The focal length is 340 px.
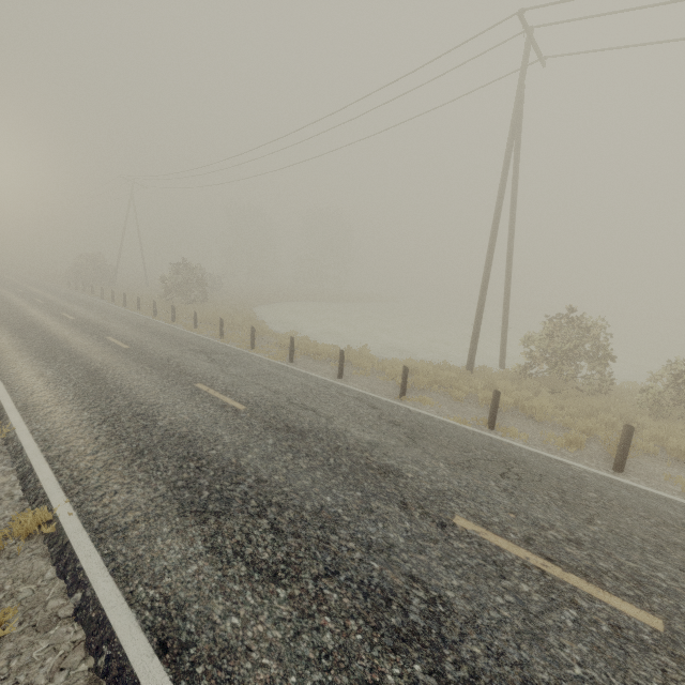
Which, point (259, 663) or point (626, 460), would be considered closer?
point (259, 663)

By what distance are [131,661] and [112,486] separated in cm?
277

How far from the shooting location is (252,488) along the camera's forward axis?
5.26 metres

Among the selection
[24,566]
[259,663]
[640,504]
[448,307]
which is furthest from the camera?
[448,307]

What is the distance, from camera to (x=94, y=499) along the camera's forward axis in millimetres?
4883

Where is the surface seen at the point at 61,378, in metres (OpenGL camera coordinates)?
(-7.62, -0.97, -9.29)

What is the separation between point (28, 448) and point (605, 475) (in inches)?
420

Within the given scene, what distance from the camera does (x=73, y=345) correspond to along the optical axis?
12516 mm

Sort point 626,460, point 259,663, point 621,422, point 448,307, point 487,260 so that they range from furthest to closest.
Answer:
point 448,307 → point 487,260 → point 621,422 → point 626,460 → point 259,663

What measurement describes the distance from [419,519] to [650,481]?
18.1 feet

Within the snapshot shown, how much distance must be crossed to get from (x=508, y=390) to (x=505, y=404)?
1.20 metres

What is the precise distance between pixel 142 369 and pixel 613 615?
1136cm

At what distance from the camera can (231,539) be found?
4.29 m

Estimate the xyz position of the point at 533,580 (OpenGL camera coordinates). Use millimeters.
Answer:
(2218, -2765, -3977)

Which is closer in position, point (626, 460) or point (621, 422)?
point (626, 460)

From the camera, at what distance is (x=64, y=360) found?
10797mm

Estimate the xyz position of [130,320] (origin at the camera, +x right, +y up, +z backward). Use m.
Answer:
(-11.43, 1.18, -18.42)

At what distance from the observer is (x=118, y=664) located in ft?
9.82

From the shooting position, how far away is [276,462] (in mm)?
5977

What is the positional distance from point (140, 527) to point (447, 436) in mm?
5951

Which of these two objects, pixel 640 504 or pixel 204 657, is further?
pixel 640 504

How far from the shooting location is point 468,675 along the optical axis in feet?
9.80

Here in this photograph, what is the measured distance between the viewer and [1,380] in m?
8.98
